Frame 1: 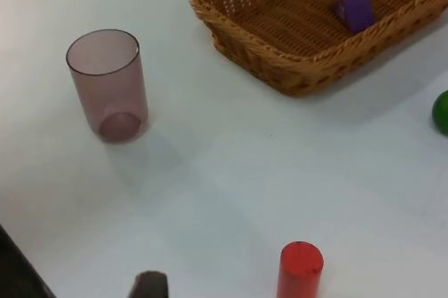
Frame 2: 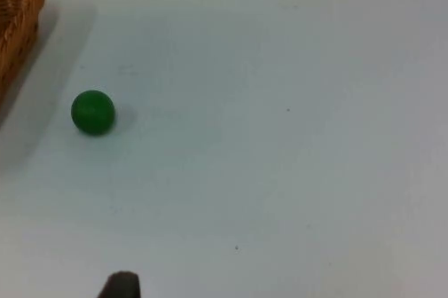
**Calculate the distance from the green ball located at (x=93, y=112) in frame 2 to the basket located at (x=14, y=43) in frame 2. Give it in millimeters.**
roughly 129 millimetres

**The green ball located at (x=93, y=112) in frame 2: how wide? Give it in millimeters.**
I'd say 43 millimetres.

